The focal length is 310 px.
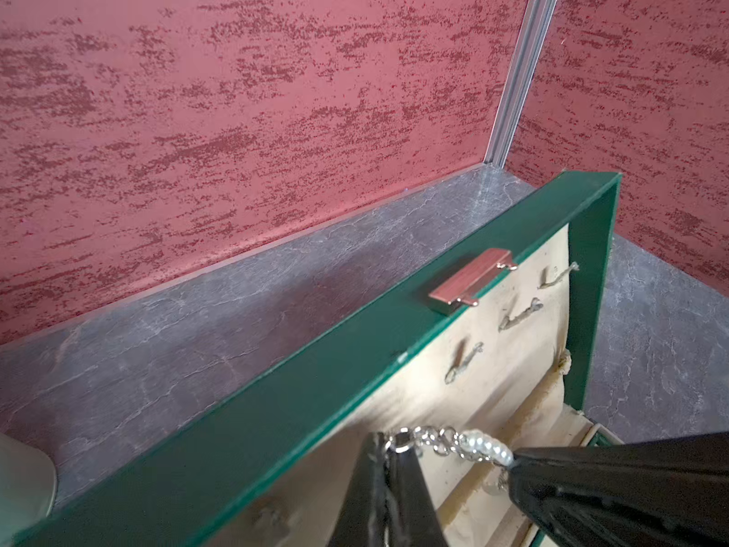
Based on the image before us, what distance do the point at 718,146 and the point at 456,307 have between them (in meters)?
0.566

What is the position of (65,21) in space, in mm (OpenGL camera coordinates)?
(-220, 175, -243)

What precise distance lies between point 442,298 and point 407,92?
0.448 m

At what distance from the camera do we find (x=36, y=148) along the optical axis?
0.275 meters

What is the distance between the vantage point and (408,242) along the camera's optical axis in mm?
437

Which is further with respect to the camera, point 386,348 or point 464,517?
point 464,517

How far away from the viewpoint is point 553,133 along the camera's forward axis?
55.1 cm

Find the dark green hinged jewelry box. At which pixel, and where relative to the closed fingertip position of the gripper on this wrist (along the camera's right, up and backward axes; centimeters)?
(332,351), offset (-1.6, 3.0, 0.9)

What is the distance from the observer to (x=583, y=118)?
50.1 cm

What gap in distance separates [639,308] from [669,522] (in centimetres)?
39.0

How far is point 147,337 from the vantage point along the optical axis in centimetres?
32.9

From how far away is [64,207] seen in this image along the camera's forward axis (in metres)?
0.309

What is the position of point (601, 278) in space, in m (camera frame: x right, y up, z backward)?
(0.137, -0.003, -0.167)

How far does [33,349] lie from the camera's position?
1.051 ft

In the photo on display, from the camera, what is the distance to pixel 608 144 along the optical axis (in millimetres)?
484

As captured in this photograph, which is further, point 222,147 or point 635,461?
point 222,147

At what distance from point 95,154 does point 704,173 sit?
0.735 m

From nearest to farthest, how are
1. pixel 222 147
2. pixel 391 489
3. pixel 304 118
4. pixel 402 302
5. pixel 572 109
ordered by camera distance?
pixel 391 489, pixel 402 302, pixel 222 147, pixel 304 118, pixel 572 109
